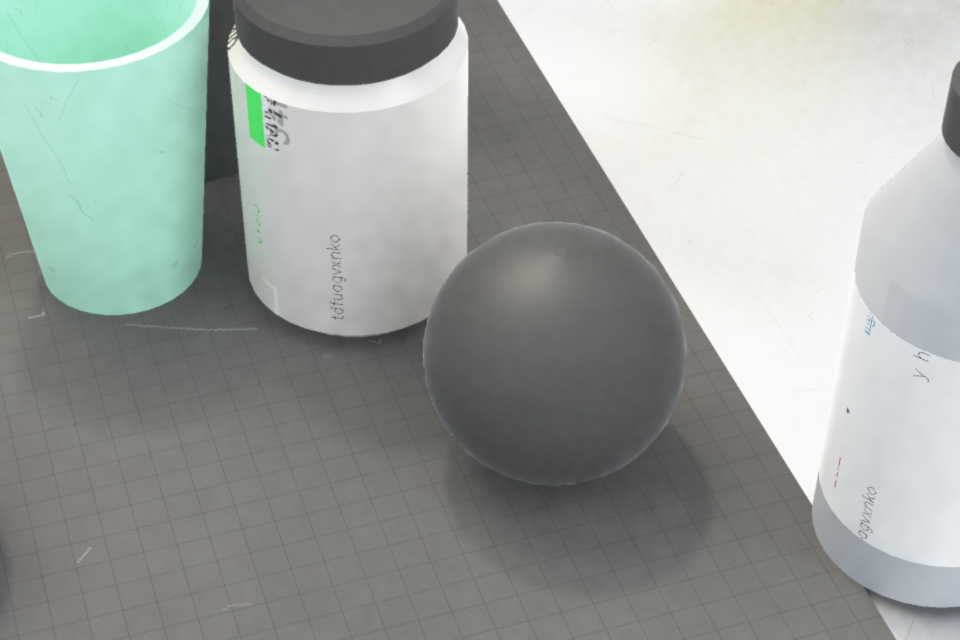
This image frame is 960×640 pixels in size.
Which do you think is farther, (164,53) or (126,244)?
(126,244)

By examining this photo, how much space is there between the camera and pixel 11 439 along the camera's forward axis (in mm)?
518

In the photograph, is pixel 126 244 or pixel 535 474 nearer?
pixel 535 474

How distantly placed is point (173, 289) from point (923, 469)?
0.223 metres

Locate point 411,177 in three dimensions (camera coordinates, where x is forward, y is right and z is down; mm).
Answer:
(511, -18, -37)

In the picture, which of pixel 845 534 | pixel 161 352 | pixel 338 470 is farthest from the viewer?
pixel 161 352

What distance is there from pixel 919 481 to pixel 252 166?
0.191m

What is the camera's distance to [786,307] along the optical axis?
1.848ft

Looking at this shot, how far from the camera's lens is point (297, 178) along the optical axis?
19.99 inches

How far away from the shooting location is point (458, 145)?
1.711 feet

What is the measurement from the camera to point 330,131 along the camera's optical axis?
495 millimetres

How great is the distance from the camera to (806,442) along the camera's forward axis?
523 millimetres

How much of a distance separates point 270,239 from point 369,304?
0.106ft

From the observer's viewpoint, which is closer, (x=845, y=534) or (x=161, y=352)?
(x=845, y=534)

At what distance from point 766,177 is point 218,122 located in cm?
17.0

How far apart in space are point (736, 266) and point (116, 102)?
0.623 feet

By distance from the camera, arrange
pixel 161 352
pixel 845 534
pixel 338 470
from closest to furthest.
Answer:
pixel 845 534 < pixel 338 470 < pixel 161 352

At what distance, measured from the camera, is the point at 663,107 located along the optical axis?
0.637m

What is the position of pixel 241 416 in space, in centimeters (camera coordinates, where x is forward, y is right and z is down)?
(52.5, -6.4, 2.6)

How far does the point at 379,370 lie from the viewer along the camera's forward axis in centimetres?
53.9

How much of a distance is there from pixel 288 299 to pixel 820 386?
14.9 centimetres

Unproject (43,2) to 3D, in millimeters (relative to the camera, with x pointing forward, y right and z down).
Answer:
(540, -121, -88)

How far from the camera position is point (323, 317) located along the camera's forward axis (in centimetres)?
53.8
